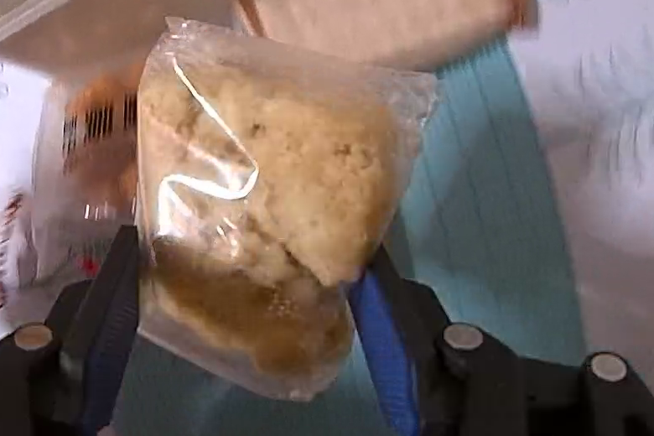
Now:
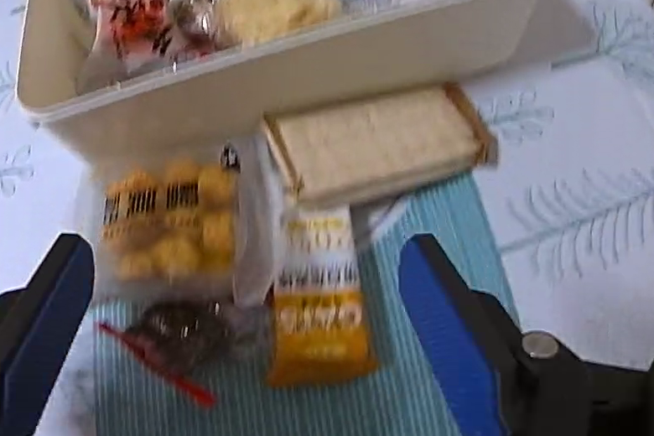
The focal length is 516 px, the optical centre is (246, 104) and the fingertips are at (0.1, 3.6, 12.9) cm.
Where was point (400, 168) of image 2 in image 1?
[411, 43]
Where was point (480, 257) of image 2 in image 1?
[520, 156]
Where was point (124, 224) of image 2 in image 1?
[83, 152]
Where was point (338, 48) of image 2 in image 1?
out of view
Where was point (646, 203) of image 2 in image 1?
out of view
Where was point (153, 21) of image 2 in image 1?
out of view
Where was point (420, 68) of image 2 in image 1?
out of view
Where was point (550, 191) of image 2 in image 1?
[605, 64]
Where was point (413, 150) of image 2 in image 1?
[427, 17]
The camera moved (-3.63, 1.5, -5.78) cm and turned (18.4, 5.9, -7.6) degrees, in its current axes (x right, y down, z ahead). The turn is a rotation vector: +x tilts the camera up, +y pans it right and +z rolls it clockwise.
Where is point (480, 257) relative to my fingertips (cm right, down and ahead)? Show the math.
Same point in image 1: (520, 156)
Lens distortion: too large to triangulate
Depth ≈ 24.7 cm
Right of the camera ≈ 12.6 cm
Down from the camera ≈ 8.2 cm
From the fingertips = (right, down, depth) - fingertips = (12.6, 8.2, 24.7) - (0.1, 3.6, 12.9) = (12.5, 4.6, 11.8) cm
Would the fingertips close on that exact spot? no
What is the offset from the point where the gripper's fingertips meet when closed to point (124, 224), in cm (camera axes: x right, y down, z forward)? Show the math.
Same point in image 1: (83, 152)
Lens distortion: small
With the camera's turn undone = (83, 152) rotated by (-18.4, -5.9, 7.6) degrees = (-12, 306)
Disparity in x = -12 - 124 = -136 px
Pixels from centre = -12 - 246 = -258 px
Depth = (focal length * move right - pixels from centre * move ahead) / disparity = (516 * (-3.63) - (-258) * (-5.78)) / (-136) = (-1873.08 - 1491.24) / (-136) = -3364.32 / (-136) = 24.7 cm
Right of the camera ≈ -6.0 cm
Down from the camera ≈ 6.0 cm
From the fingertips = (right, down, depth) - fingertips = (-6.0, 6.0, 24.7) - (0.1, 3.6, 12.9) = (-6.1, 2.4, 11.8) cm
Would the fingertips close on that exact spot? no
